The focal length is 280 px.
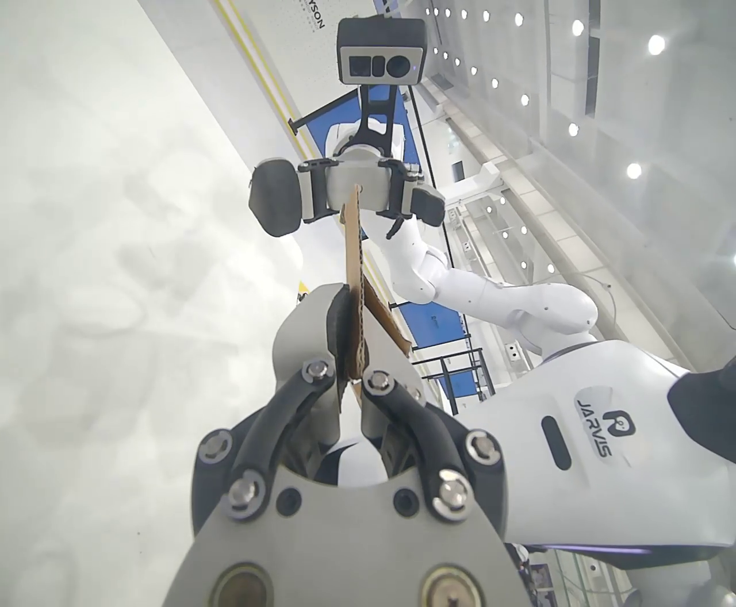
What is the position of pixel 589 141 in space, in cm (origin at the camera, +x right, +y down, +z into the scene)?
(361.9, -254.7, 389.9)

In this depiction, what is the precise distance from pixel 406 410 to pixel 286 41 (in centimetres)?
306.6

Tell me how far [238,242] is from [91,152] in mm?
232

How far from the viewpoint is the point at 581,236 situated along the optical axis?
464.4 centimetres

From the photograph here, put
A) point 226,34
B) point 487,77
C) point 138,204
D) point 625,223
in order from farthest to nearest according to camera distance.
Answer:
point 487,77 > point 625,223 > point 226,34 > point 138,204

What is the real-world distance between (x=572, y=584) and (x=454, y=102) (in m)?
8.547

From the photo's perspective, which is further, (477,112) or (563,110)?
(477,112)

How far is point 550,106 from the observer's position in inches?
167.74

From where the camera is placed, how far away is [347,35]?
191mm

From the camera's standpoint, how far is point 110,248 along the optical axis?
276 mm

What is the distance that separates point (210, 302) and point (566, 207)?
20.621 ft

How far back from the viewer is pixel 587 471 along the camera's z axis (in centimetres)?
31.3

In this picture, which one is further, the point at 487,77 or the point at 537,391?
the point at 487,77

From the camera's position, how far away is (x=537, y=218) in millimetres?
5019

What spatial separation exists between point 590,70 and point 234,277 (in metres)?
5.655

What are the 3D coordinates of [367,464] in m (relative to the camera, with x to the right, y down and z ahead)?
(0.034, 0.331, 0.577)

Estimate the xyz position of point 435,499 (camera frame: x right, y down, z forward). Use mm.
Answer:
(18, 40, 57)

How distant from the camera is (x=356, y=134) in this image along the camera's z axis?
0.938ft

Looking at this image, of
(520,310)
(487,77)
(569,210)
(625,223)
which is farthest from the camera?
(487,77)

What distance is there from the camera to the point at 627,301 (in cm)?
393.5

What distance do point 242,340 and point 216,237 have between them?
170 mm

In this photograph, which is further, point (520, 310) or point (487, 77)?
point (487, 77)

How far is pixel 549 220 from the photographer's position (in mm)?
4925
